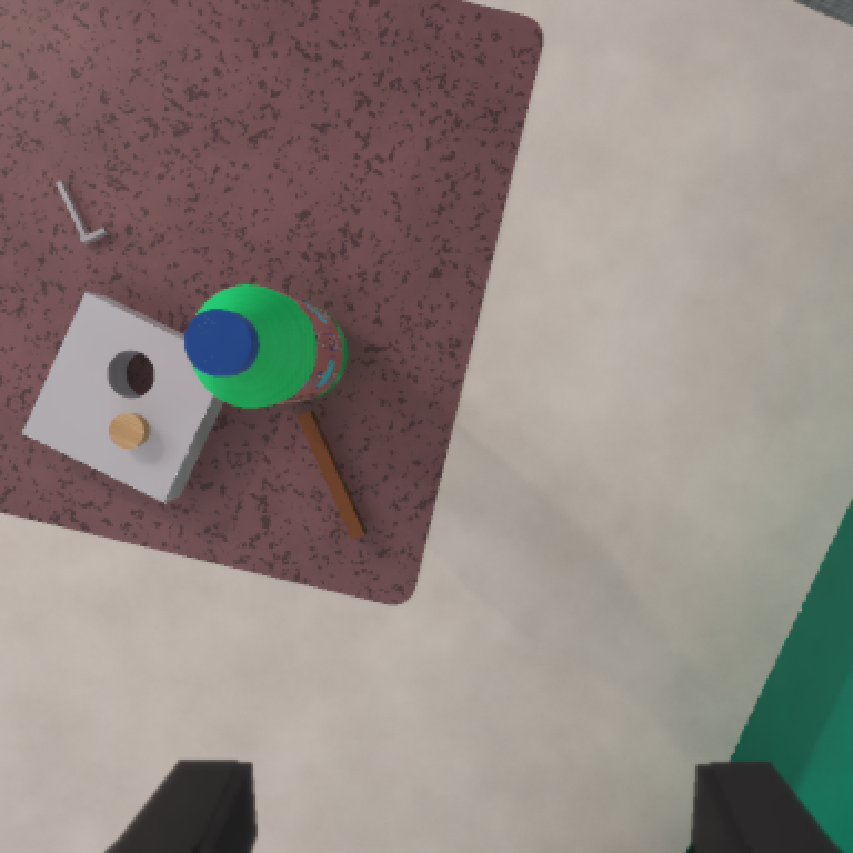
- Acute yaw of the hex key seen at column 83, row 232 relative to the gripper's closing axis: 66°
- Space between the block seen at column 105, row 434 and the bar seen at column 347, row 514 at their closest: 49 millimetres
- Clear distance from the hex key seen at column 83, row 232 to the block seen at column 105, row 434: 33 millimetres
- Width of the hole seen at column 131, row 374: 30 millimetres
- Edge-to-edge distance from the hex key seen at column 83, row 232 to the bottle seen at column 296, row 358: 111 millimetres
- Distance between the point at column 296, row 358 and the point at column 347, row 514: 142 millimetres
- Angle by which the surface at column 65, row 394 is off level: 0°
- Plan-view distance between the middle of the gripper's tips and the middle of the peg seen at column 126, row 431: 216 millimetres
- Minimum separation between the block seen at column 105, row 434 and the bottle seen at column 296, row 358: 7 millimetres
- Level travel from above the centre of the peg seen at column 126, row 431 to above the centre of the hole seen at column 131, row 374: 34 millimetres
